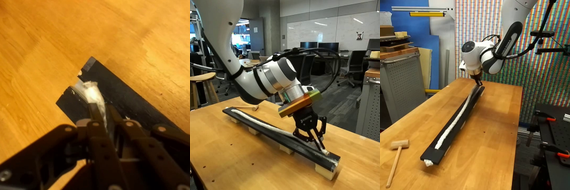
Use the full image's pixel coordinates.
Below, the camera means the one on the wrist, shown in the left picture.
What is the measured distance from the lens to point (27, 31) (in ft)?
1.052

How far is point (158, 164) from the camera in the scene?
8.8cm

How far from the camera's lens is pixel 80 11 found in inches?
11.33

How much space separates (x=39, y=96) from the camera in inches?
11.82

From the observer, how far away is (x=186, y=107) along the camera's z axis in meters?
0.230

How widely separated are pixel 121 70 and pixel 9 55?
20.4 centimetres

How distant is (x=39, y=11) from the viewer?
316mm

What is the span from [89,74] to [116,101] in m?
0.041

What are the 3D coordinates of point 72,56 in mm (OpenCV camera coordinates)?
(-33, -57, 285)

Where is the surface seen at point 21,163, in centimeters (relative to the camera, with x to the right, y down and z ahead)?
(-3.4, 3.2, 8.6)

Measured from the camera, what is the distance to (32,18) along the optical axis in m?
0.319

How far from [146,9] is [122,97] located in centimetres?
13.0

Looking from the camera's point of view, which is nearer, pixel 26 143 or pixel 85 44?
pixel 85 44

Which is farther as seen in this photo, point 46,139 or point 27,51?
point 27,51

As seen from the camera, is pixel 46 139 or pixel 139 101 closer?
pixel 46 139

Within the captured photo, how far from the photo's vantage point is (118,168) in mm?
81

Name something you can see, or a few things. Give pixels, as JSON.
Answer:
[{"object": "groove", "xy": [79, 85]}]

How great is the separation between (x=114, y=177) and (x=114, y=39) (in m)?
0.218
